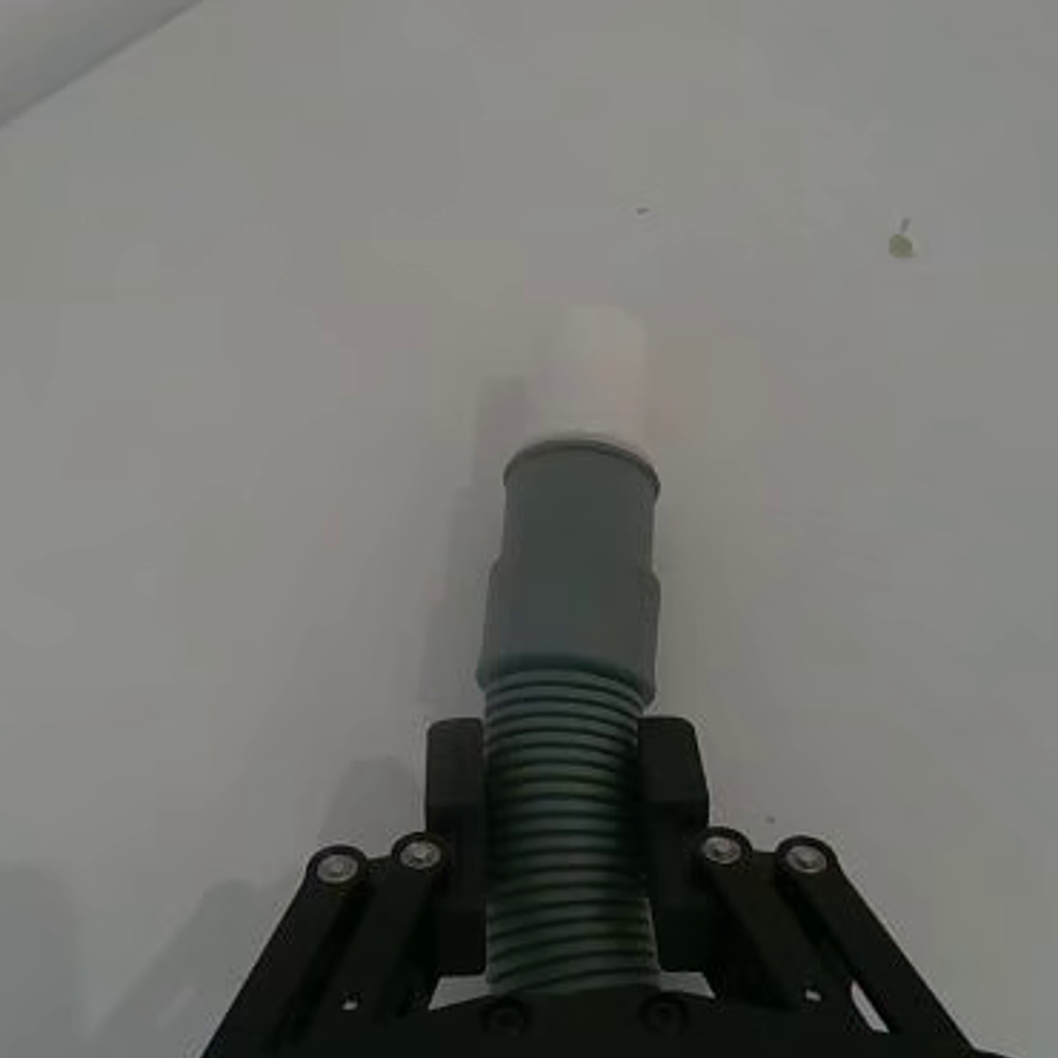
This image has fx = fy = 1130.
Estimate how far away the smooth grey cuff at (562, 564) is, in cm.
17.3
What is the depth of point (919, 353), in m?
0.208
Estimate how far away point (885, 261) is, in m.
0.218
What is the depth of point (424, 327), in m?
0.225
